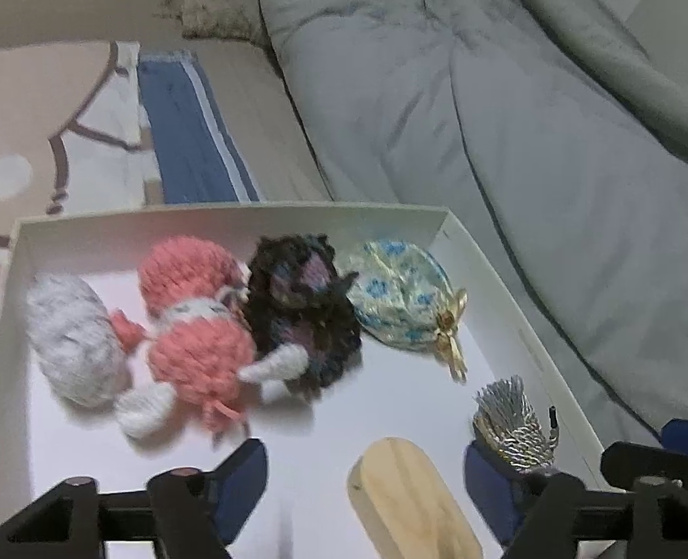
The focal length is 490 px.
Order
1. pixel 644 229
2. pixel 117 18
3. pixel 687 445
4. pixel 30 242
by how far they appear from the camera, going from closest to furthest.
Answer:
pixel 687 445 < pixel 30 242 < pixel 644 229 < pixel 117 18

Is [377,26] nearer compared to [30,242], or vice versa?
[30,242]

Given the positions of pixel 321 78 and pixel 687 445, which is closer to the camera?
pixel 687 445

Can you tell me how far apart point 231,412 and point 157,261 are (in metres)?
0.10

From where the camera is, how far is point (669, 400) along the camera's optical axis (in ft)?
0.79

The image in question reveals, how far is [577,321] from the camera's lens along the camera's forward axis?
30.0cm

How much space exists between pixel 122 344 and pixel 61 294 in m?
0.04

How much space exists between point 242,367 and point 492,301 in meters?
0.19

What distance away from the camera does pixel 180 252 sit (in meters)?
0.27

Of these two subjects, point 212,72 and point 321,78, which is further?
point 212,72

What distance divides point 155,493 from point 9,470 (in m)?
0.15

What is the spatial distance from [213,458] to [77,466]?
74 millimetres

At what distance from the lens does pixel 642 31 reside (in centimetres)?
68.7

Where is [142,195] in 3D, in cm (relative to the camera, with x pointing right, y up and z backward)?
(-15.5, 6.7, -35.2)

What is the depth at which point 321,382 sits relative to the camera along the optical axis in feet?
0.94

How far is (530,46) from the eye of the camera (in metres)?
0.54

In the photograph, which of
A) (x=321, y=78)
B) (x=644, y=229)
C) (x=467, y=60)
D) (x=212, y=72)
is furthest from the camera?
(x=212, y=72)

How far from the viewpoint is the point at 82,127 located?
391 millimetres

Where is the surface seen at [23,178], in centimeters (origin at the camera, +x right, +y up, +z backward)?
(-26.3, 9.1, -33.6)

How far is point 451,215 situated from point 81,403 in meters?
0.29

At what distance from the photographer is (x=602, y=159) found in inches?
13.98

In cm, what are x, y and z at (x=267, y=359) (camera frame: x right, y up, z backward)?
(-3.8, -3.9, -24.1)

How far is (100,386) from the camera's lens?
0.22 m
